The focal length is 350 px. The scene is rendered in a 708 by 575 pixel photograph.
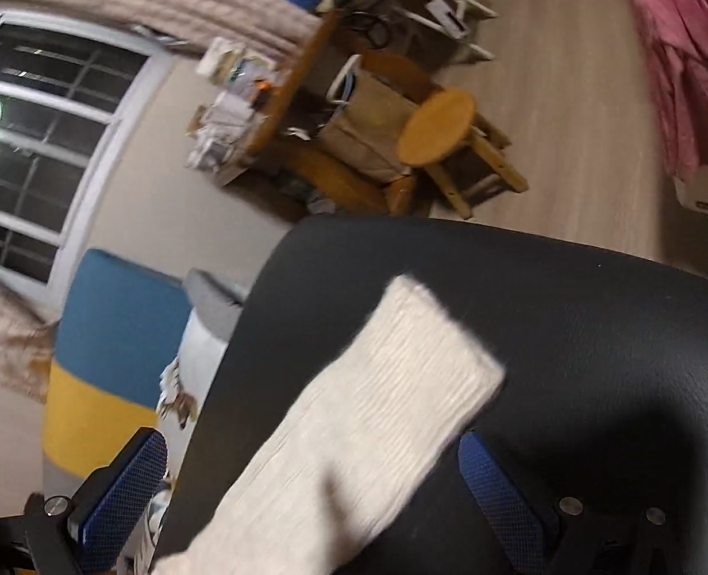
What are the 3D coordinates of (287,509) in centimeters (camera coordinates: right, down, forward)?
(-3.7, 13.4, 18.0)

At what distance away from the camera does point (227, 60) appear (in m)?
0.868

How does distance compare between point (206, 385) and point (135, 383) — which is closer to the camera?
point (206, 385)

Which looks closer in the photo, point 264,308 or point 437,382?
point 437,382

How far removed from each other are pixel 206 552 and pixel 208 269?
42.26 inches

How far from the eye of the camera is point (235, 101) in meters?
0.864

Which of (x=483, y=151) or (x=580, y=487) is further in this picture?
(x=483, y=151)

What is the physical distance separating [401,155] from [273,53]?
0.576 m

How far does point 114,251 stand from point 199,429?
955 mm

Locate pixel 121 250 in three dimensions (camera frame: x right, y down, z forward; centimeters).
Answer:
(-80.2, -15.4, 103.4)

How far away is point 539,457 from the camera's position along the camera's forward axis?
10.1 cm

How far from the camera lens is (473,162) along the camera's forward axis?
2.829 ft

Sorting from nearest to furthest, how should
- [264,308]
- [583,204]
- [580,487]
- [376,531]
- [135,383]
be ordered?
[580,487] → [376,531] → [264,308] → [583,204] → [135,383]

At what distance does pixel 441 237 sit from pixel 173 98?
1.274 metres

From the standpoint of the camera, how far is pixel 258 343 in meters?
0.331

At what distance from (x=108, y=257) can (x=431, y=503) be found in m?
1.055

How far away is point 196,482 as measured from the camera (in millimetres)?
340

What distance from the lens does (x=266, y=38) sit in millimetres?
939

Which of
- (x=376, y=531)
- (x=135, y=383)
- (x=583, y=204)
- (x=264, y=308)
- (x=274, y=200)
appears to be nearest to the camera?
(x=376, y=531)

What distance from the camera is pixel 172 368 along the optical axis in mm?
823

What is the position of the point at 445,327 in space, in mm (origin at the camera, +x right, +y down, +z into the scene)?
(43, 18, 161)

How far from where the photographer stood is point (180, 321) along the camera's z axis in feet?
2.932

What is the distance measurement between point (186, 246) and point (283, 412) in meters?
1.070
